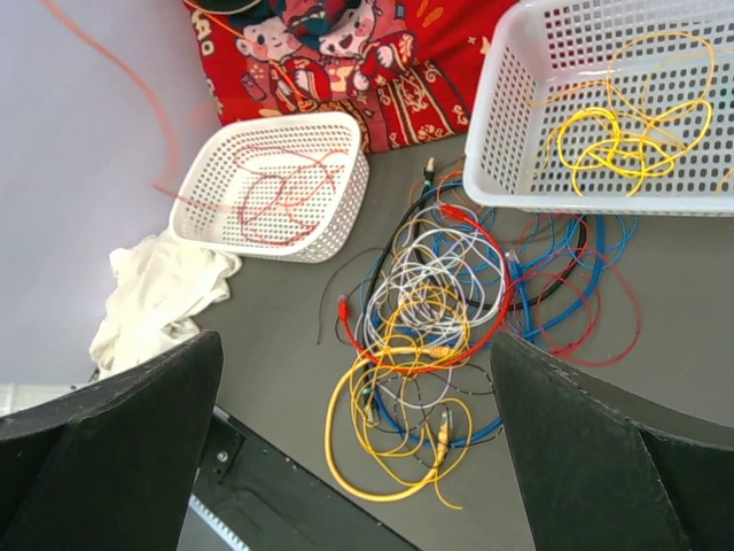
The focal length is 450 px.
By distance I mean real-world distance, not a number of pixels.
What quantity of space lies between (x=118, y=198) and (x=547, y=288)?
0.728m

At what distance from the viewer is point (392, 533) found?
1.600ft

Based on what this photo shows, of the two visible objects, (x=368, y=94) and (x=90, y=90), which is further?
(x=90, y=90)

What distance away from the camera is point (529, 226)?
548mm

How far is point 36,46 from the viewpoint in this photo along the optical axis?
0.653 m

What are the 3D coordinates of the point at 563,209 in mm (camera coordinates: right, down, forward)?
(196, -69, 445)

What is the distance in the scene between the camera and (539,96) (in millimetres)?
584

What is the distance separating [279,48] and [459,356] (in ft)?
1.738

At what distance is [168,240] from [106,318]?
195 millimetres

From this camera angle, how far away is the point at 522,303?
1.681 feet

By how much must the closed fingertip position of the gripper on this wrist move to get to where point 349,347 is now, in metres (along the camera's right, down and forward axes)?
(-0.020, 0.071, 0.458)

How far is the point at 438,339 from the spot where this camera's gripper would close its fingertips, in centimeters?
40.4

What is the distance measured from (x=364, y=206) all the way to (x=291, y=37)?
27.3 cm

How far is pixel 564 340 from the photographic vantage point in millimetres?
481

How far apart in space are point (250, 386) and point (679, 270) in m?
0.558

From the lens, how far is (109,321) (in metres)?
0.798

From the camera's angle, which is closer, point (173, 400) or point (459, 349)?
point (173, 400)

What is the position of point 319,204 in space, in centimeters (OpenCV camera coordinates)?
(-7.7, -12.1, 73.4)

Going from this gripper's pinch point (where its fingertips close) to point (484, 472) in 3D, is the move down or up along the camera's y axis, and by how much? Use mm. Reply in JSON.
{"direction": "down", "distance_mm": 182}

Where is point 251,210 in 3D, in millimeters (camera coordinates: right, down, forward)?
(-207, -124, 811)

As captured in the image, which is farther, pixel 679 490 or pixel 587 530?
pixel 587 530

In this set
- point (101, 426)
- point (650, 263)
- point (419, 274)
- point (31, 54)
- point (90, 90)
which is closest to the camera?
point (101, 426)

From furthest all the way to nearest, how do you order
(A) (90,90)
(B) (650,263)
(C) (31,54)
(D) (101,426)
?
1. (A) (90,90)
2. (C) (31,54)
3. (B) (650,263)
4. (D) (101,426)

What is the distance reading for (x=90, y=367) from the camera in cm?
83.2

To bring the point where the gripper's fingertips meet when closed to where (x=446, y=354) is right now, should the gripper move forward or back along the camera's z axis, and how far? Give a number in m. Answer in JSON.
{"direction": "forward", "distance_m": 0.371}

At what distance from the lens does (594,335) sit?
1.539 ft

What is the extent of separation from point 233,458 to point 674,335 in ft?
1.810
